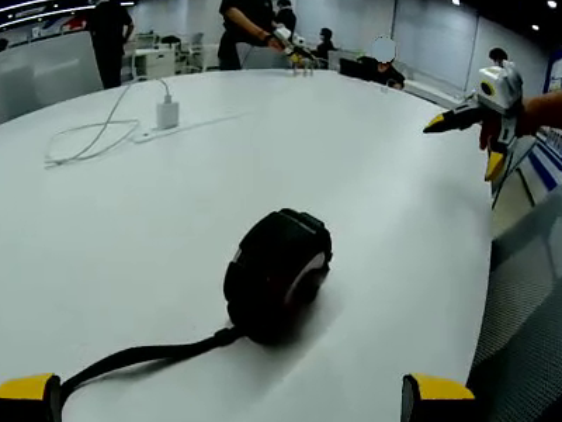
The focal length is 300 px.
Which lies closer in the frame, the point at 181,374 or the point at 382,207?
the point at 181,374

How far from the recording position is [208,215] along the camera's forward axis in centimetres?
33.3

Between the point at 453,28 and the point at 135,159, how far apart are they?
5.77 meters

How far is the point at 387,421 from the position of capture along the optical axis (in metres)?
0.17

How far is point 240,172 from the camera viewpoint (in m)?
0.43

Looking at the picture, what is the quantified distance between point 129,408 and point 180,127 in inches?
21.11

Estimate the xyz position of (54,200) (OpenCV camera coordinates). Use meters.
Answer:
(-0.303, -0.023, 0.317)

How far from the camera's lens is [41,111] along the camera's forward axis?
2.270 feet

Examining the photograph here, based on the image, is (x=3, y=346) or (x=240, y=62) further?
(x=240, y=62)

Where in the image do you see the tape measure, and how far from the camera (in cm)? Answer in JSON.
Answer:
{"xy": [277, 272], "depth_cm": 17.6}

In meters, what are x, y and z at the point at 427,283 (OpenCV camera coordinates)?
(0.164, 0.074, 0.293)

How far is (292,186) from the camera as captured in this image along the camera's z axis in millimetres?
417

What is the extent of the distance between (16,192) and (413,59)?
232.58 inches

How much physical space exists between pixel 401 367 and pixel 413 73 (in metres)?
5.82

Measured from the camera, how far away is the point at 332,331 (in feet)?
0.74

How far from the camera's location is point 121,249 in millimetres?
266

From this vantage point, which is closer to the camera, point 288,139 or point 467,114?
point 467,114

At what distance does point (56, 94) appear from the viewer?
0.81m
